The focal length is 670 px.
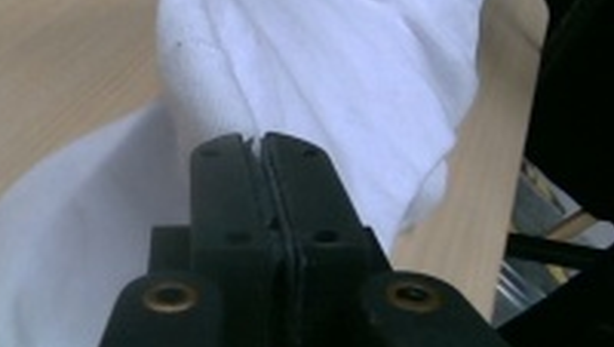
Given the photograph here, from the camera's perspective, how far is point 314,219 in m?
0.08

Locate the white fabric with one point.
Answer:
(339, 38)

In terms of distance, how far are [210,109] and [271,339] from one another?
5.1cm

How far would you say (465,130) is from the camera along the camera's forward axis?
0.32 metres

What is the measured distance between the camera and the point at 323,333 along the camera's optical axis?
0.261 ft

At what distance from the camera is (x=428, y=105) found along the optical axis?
0.19 metres

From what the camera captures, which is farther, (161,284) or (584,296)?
(584,296)

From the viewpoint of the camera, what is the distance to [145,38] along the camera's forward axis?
0.696 ft

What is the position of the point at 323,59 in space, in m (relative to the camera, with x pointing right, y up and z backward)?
(0.004, 0.030, -0.176)

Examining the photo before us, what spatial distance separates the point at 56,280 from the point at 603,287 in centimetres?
40.2

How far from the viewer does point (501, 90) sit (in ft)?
1.19

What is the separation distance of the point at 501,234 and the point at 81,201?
0.19 meters

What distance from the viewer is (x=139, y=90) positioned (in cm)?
20.0

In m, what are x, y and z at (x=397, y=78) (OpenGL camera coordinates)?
(0.024, 0.026, -0.189)

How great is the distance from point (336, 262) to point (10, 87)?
0.13 m

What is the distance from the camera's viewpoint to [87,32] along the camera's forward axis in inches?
7.74

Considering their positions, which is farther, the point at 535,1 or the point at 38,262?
the point at 535,1

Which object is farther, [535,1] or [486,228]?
[535,1]
